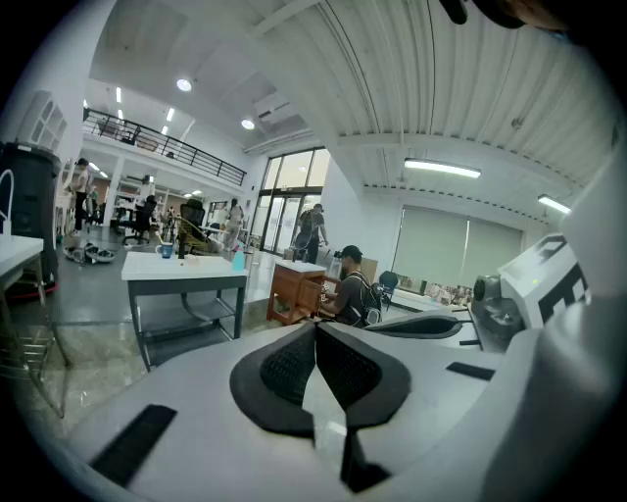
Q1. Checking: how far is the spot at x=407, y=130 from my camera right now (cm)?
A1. Approximately 151.2 centimeters.

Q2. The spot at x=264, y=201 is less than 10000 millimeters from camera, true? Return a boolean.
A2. True

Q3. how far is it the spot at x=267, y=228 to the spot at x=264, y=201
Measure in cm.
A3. My estimate is 131.4 centimeters.

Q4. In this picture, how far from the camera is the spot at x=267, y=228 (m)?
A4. 5.823 meters, roughly.

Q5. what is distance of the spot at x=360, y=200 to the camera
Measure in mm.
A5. Estimated at 3804 millimeters.

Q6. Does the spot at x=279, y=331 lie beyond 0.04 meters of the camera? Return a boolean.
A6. True

